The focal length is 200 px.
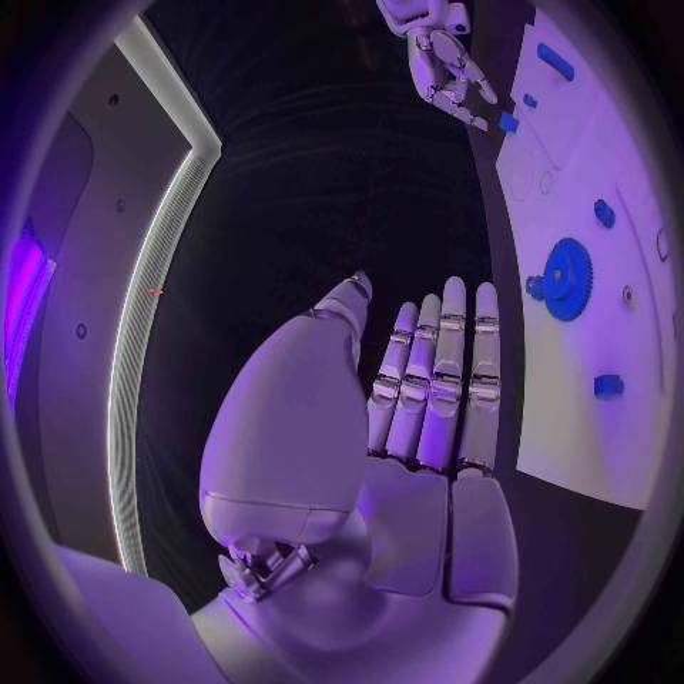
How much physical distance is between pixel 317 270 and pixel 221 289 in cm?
44.6

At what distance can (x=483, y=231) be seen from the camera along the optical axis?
531 mm

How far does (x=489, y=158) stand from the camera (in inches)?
9.89

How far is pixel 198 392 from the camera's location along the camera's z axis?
0.681 metres

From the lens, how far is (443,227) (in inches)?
22.34

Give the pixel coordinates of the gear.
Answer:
(569, 278)

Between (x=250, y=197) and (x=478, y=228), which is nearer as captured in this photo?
(x=478, y=228)

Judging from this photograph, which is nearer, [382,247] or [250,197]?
[382,247]

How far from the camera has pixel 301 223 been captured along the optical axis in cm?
70.1

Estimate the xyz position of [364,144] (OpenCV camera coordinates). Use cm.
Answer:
(8.7, -72.5, 71.5)

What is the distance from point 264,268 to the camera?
703 millimetres

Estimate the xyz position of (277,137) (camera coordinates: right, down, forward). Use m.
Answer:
(-0.402, -0.979, 0.875)

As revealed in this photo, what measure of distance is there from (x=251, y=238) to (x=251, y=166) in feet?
1.584

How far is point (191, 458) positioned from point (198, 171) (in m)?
1.390

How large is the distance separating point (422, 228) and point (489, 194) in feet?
1.063

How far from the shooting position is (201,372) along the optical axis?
0.692 m

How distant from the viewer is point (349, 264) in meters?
0.623
